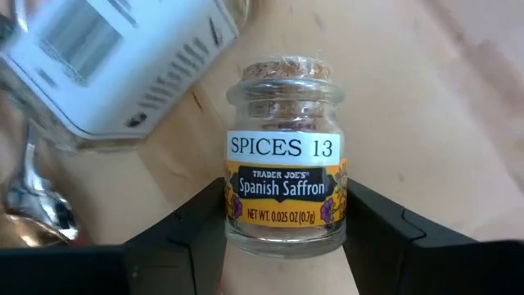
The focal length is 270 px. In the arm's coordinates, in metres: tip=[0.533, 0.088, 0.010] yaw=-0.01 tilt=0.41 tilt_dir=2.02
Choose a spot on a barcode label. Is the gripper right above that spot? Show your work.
Barcode label: pixel (80, 39)
Where the gripper would land: (287, 191)
Gap right in the image ≈ -0.062 m
Gap up in the image ≈ 0.051 m
Image right, in the arm's axes = (cos(yaw), sin(yaw)) = (cos(-0.01), sin(-0.01)) = (1.000, -0.010)
Image up, in the arm's axes = (-sin(yaw), cos(yaw)) = (0.010, 1.000)
Move = gap right × image right + gap up × image up = -0.062 × (1.000, -0.010) + 0.051 × (0.010, 1.000) = (-0.061, 0.052) m
Goal = tip + move = (0.533, 0.088) + (-0.061, 0.052) = (0.472, 0.140) m
Distance to move = √((-0.061)² + 0.052²) = 0.080 m
Lined up (within 0.02 m)? 0.080 ≥ 0.02, so no
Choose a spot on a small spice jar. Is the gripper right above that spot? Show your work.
Small spice jar: pixel (286, 175)
Where the gripper would land: (287, 191)
Gap right in the image ≈ 0.003 m
Gap up in the image ≈ 0.010 m
Image right, in the arm's axes = (cos(yaw), sin(yaw)) = (cos(-0.01), sin(-0.01)) = (1.000, -0.010)
Image up, in the arm's axes = (-sin(yaw), cos(yaw)) = (0.010, 1.000)
Move = gap right × image right + gap up × image up = 0.003 × (1.000, -0.010) + 0.010 × (0.010, 1.000) = (0.003, 0.010) m
Goal = tip + move = (0.533, 0.088) + (0.003, 0.010) = (0.536, 0.098) m
Distance to move = √(0.003² + 0.010²) = 0.010 m
Lined up (within 0.02 m)? 0.010 < 0.02, so yes
